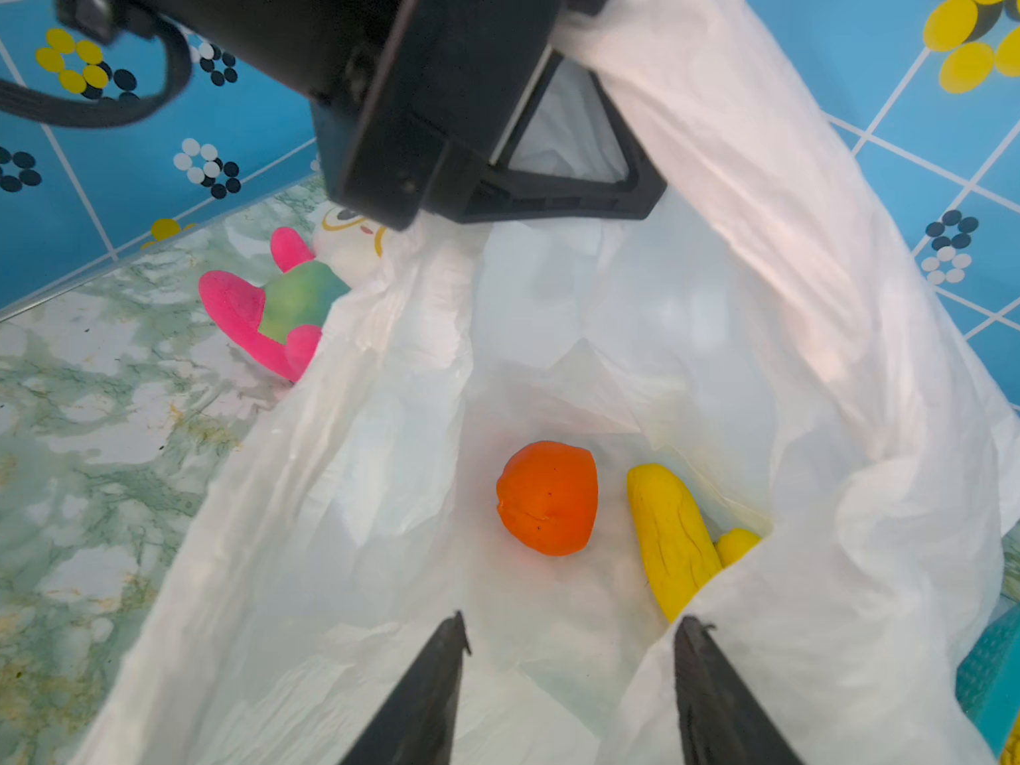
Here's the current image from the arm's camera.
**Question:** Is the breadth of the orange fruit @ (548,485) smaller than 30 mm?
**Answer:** no

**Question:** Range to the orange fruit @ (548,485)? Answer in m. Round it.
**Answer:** Looking through the camera, the orange fruit @ (548,485) is about 0.30 m away.

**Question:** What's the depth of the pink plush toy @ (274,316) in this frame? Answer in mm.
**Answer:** The pink plush toy @ (274,316) appears at a camera distance of 346 mm.

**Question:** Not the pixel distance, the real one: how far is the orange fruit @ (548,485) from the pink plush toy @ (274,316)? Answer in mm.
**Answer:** Measured in 3D, the distance from the orange fruit @ (548,485) to the pink plush toy @ (274,316) is 250 mm.

